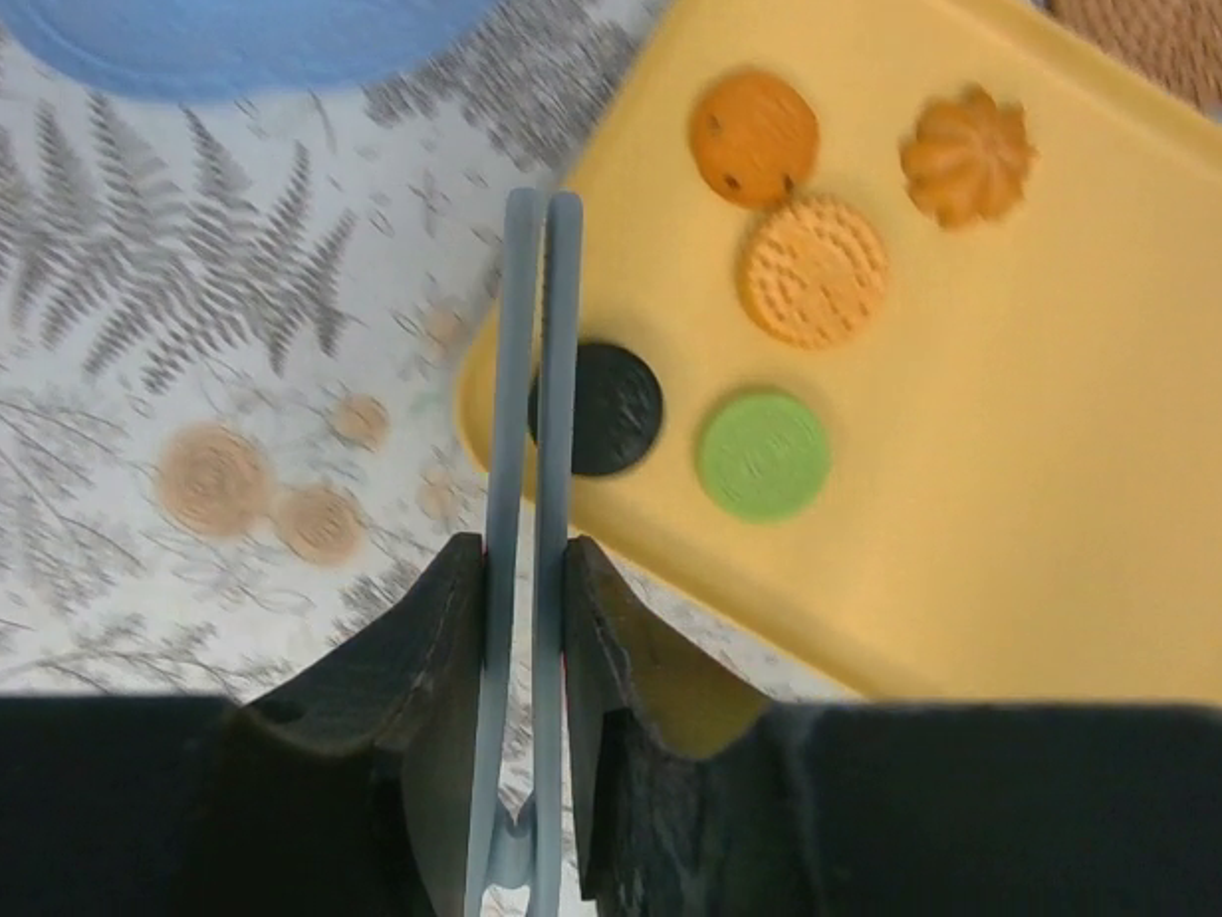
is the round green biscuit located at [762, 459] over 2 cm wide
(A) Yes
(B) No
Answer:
A
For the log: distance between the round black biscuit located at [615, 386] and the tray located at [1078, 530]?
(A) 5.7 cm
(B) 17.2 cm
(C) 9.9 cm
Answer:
B
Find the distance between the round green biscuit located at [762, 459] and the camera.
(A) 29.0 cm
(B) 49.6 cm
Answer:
A
